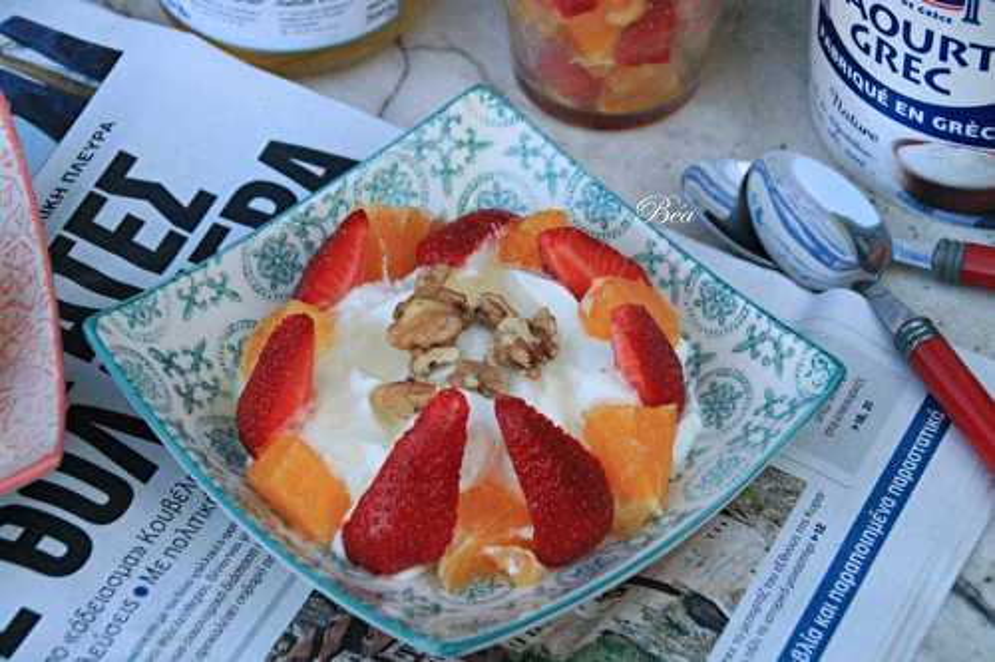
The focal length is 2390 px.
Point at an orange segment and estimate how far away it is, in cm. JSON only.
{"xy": [633, 458], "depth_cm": 63.3}
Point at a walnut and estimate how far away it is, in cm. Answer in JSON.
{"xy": [424, 325], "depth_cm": 65.4}
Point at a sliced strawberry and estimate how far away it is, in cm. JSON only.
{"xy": [412, 494], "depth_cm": 61.2}
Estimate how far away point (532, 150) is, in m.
0.73
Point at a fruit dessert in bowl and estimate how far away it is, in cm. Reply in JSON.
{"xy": [464, 394], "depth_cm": 63.7}
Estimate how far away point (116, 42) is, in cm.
80.8
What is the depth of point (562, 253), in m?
0.68
